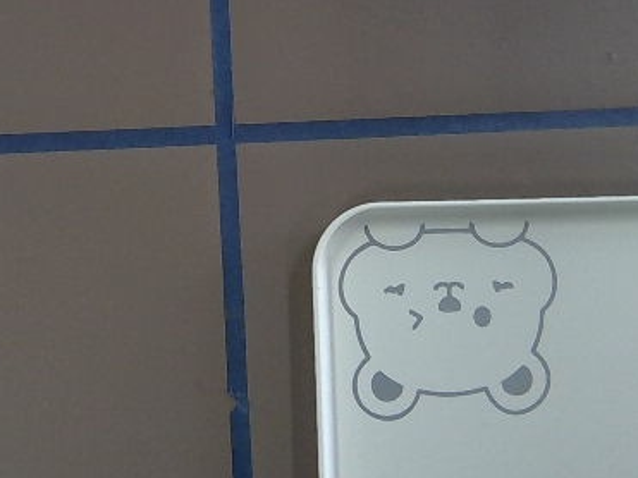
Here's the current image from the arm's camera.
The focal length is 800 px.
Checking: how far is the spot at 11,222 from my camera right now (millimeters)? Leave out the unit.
390
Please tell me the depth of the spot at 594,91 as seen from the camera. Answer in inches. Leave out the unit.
17.0
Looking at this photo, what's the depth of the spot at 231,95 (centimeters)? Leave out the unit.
40.4
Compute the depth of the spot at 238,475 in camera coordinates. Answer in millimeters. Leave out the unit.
409
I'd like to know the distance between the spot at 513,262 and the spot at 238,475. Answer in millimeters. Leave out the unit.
177
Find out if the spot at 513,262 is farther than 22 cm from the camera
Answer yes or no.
yes
